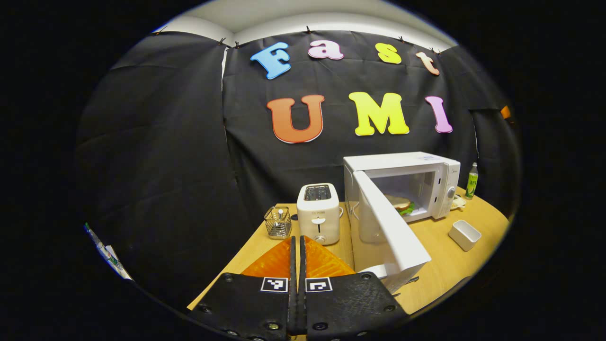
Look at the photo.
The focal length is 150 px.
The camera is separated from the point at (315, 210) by 37cm.
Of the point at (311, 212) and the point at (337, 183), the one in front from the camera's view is the point at (311, 212).
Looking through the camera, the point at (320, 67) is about 68cm away.
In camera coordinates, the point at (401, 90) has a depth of 65cm.
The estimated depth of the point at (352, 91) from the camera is 70cm.
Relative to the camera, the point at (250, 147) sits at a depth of 74cm.
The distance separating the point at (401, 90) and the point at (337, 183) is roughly 79cm.
